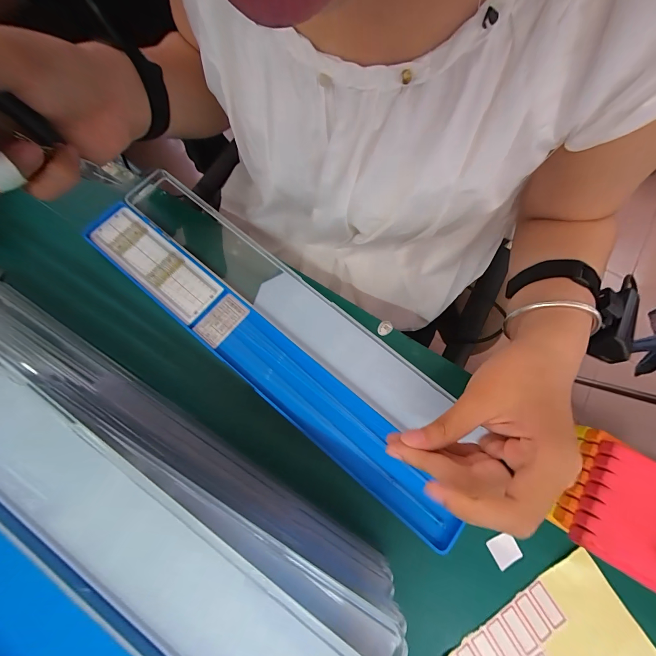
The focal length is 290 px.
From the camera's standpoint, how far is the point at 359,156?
0.688 ft

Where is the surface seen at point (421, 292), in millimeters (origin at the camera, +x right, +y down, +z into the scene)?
(122, -46, 382)

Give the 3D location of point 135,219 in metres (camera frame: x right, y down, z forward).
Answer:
(-0.202, -0.114, 0.309)

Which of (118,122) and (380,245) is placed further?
(380,245)

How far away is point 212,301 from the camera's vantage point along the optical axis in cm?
29.2

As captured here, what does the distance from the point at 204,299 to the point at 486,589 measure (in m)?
0.35

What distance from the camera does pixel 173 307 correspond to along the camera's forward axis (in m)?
0.29

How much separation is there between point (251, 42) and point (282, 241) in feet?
0.62

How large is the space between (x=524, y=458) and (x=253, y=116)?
0.962 ft

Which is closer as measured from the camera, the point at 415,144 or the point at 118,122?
the point at 415,144

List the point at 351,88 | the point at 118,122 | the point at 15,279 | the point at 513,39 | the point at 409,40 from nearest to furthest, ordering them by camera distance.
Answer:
the point at 513,39, the point at 409,40, the point at 351,88, the point at 118,122, the point at 15,279

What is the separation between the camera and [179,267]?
29.9 cm

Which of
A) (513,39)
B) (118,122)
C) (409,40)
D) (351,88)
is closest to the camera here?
(513,39)

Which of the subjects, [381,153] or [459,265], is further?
[459,265]

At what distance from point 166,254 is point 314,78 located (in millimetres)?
210

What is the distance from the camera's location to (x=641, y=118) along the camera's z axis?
0.14m

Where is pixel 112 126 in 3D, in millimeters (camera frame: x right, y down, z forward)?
(-154, -144, 211)

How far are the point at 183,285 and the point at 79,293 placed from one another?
0.11 metres

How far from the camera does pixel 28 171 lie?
175 millimetres

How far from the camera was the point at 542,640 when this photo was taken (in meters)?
0.23

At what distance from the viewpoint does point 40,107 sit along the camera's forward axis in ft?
0.58

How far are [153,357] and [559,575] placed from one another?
40.0 centimetres

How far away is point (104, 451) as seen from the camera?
0.18m
